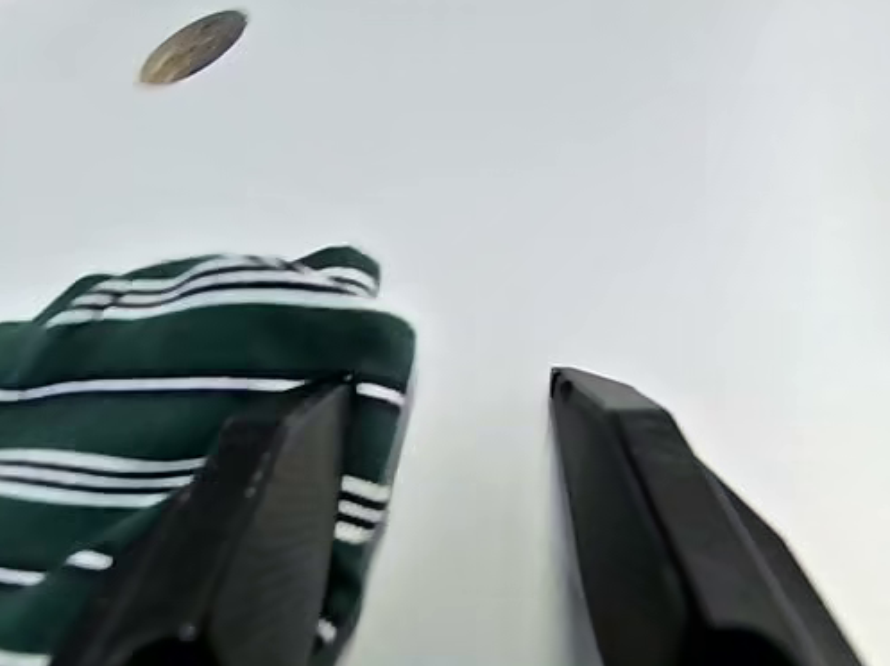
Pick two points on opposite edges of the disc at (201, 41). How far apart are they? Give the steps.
Actual size ~ 5.5 cm
Edges: (141, 82), (244, 14)
Size in pixels = sqrt((244 - 141)**2 + (82 - 14)**2) = 123 px
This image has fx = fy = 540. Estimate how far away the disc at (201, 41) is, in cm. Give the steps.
Distance = focal length * actual size / size in pixels = 540 * 5.5 / 123 = 24.1 cm
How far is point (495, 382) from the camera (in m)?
0.111
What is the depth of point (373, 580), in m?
0.096
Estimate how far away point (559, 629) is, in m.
0.087
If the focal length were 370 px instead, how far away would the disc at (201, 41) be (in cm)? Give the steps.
Distance = focal length * actual size / size in pixels = 370 * 5.5 / 123 = 16.5 cm
